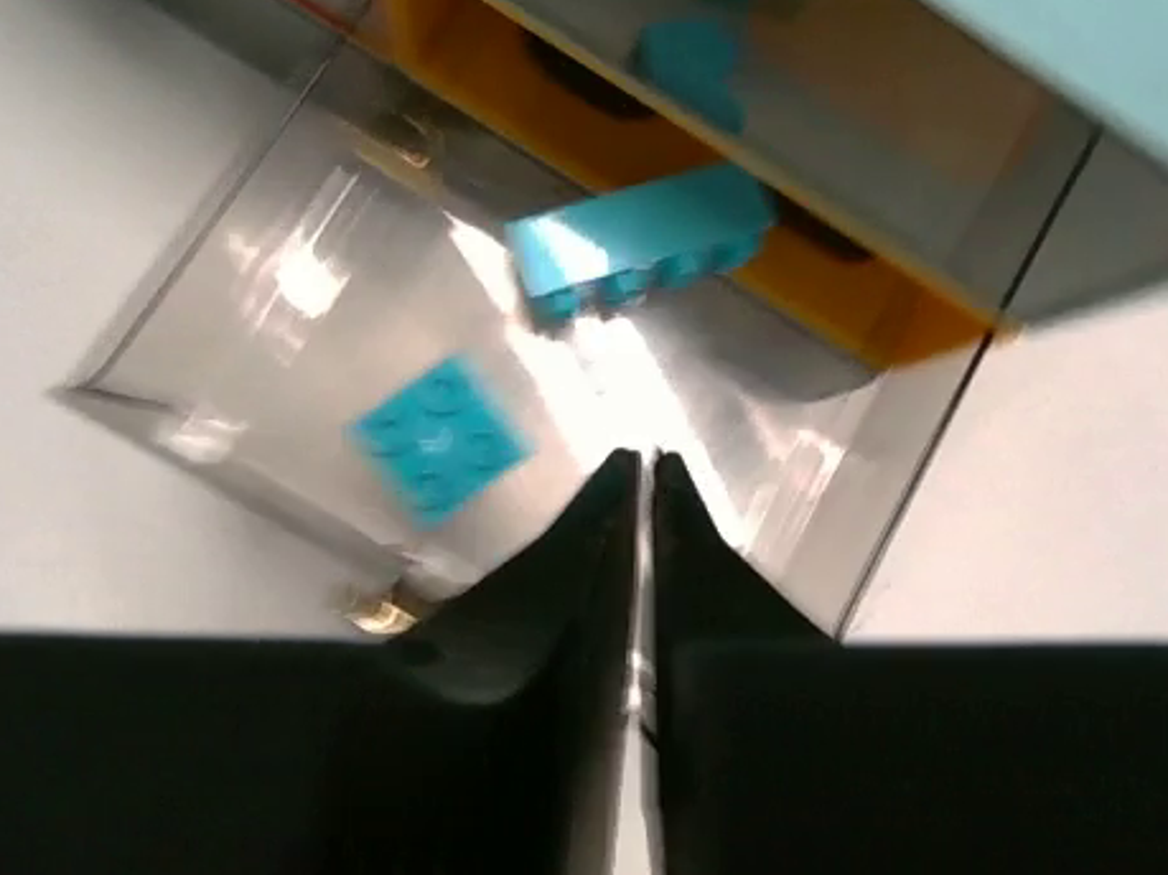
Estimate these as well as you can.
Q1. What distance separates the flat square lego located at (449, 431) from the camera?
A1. Somewhere near 9.4 inches.

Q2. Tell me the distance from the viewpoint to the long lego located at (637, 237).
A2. Around 9.4 inches.

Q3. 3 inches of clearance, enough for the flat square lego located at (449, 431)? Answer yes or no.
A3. yes

